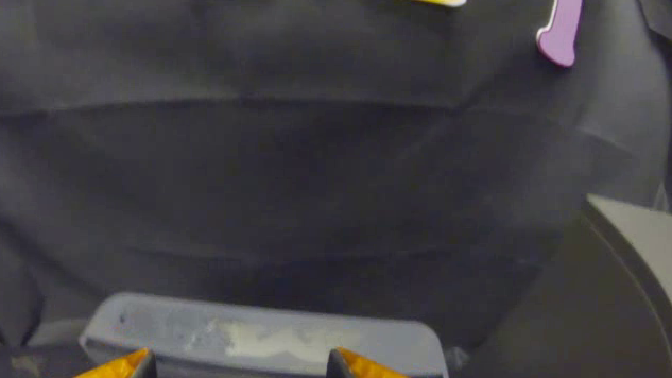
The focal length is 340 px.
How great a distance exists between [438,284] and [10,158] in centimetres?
100.0

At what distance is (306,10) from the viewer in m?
0.374

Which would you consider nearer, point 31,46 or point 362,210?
point 31,46

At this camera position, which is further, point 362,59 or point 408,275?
point 408,275

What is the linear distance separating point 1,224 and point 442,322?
1.196m

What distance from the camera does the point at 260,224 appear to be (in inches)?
23.84

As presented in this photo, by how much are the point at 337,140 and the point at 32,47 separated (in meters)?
0.503

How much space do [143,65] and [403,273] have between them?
27.53 inches

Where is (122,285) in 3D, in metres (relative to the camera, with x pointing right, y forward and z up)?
(-0.502, 0.671, -0.261)

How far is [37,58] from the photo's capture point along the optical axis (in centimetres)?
32.5

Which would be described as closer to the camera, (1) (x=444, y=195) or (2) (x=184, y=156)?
(2) (x=184, y=156)

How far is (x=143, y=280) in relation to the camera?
2.190 ft

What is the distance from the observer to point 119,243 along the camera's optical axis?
1.930 feet

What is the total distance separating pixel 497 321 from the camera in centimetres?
90.7

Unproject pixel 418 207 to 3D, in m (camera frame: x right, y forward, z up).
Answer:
(0.159, 0.638, -0.037)

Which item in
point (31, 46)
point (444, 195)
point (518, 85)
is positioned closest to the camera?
point (31, 46)

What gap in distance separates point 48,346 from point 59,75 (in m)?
0.941

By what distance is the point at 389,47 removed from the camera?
0.426 m

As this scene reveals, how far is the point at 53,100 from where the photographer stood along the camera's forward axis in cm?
37.6

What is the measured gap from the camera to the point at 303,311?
2.689 ft

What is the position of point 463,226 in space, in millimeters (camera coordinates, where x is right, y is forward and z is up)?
(278, 696, -83)

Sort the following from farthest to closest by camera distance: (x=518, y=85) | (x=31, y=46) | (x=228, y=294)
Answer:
1. (x=228, y=294)
2. (x=518, y=85)
3. (x=31, y=46)

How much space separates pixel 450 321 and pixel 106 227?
938mm
